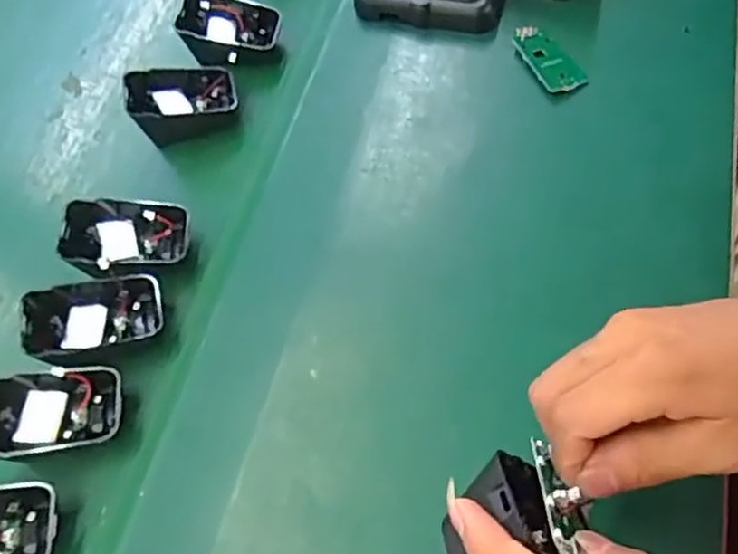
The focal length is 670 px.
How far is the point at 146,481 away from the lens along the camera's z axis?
36.9cm

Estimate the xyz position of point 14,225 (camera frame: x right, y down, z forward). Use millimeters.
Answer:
(-341, -50, 726)

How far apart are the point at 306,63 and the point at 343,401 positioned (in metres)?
0.269

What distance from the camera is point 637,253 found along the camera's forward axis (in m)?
0.410

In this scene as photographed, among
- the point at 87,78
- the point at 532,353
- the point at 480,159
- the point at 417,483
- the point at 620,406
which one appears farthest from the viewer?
the point at 87,78

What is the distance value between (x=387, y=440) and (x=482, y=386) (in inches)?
2.46

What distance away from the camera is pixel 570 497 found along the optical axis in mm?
263

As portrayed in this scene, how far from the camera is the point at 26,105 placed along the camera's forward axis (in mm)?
734

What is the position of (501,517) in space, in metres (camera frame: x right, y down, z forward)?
(0.049, 0.088, 0.238)

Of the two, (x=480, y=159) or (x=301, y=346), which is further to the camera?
(x=480, y=159)

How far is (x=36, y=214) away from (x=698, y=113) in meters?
0.635

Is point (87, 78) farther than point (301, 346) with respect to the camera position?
Yes

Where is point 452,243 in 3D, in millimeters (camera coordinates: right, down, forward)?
(56, -21, 424)

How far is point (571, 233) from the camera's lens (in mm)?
421

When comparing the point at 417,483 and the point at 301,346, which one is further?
the point at 301,346

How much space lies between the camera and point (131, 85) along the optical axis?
0.478 meters

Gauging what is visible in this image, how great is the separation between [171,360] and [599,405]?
0.270 metres

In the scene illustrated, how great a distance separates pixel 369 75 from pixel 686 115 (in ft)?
0.742

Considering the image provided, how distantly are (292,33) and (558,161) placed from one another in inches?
9.57

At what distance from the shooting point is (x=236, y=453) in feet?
1.189

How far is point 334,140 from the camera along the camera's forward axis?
45.7 centimetres

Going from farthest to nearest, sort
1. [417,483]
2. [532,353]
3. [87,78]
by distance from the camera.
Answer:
[87,78] → [532,353] → [417,483]

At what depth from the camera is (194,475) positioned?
1.180 ft
